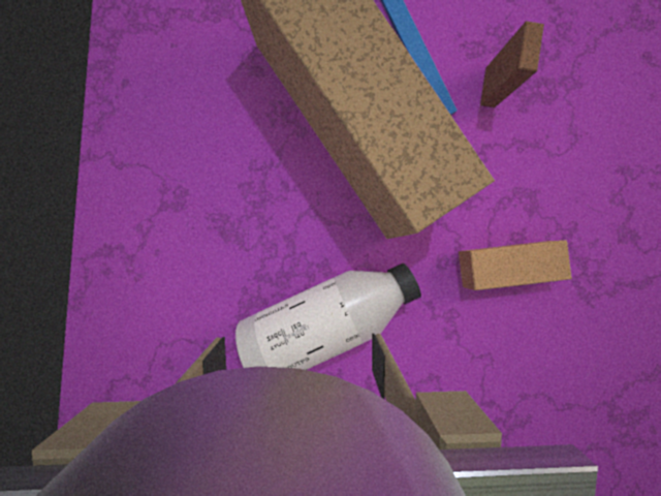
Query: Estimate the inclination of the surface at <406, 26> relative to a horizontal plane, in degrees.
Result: 0 deg.
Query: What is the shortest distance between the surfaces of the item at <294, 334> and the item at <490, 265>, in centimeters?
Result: 4.8 cm.
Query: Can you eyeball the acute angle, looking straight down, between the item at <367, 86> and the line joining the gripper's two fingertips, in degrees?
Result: 57 deg.
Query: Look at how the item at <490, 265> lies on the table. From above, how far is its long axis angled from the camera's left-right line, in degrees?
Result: 7 deg.
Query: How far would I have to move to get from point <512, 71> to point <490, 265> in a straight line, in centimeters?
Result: 14.5 cm.
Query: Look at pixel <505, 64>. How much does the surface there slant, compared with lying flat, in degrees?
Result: 90 deg.
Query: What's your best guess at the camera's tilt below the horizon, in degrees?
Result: 89 deg.
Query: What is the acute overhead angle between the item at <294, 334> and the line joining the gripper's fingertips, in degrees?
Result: 24 deg.
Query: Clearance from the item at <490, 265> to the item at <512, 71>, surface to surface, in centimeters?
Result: 12.3 cm.
